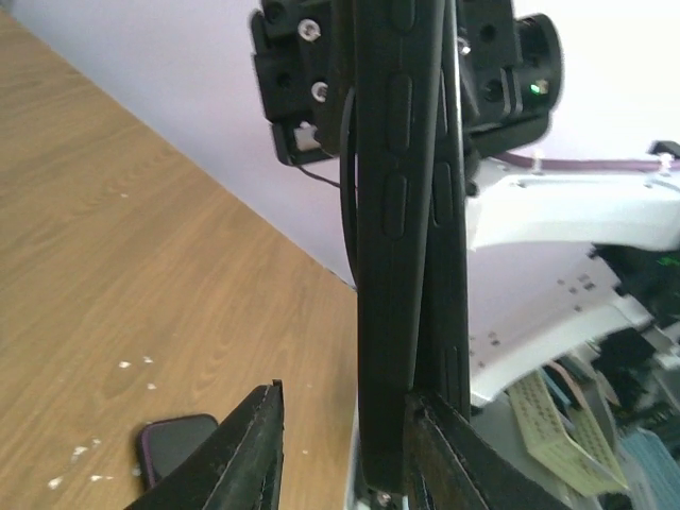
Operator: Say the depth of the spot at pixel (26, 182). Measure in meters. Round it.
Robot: 0.42 meters
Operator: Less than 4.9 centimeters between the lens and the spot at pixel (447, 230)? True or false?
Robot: false
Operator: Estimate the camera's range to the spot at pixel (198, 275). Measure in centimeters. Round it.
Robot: 51 centimeters
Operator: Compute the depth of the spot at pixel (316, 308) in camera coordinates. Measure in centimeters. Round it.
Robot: 63 centimeters
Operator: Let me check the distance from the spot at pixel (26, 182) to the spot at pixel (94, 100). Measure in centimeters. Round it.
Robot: 21 centimeters
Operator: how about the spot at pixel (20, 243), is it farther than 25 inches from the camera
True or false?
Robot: false
